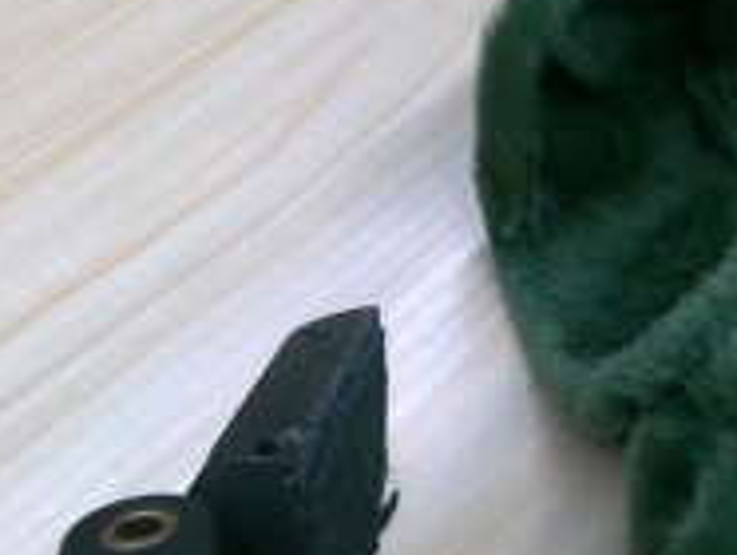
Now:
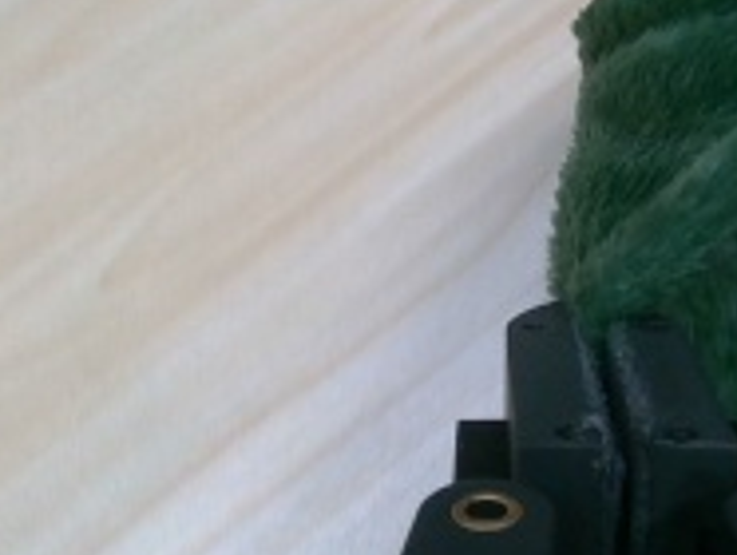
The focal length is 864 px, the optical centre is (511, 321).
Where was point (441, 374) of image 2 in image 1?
[226, 256]
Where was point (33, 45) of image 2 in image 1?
out of view
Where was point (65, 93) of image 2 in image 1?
out of view
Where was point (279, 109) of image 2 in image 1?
[83, 40]
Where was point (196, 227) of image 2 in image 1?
[4, 140]
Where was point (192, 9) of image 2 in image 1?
out of view
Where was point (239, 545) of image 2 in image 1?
[42, 397]
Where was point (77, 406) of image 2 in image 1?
out of view
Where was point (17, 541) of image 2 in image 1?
out of view
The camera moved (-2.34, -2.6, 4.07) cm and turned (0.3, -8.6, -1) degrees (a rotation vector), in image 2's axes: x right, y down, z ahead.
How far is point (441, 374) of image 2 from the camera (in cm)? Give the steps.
In image 1: (226, 256)
Lens distortion: small
Corrected for the turn = (226, 256) rotated by (-0.3, 8.6, 1) degrees = (365, 259)
Shift in y = 259 - 374 = -115 px
Pixels from centre = 259 - 321 = -62 px
Depth = (focal length × move down - pixels from centre × move ahead) / shift = (864 × (-2.6) - (-62) × 4.07) / (-115) = (-2246.4 - (-252.34)) / (-115) = -1994.06 / (-115) = 17.3 cm
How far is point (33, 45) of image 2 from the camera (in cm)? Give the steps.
In image 1: out of view, so can't triangulate
Depth ≈ 22.7 cm
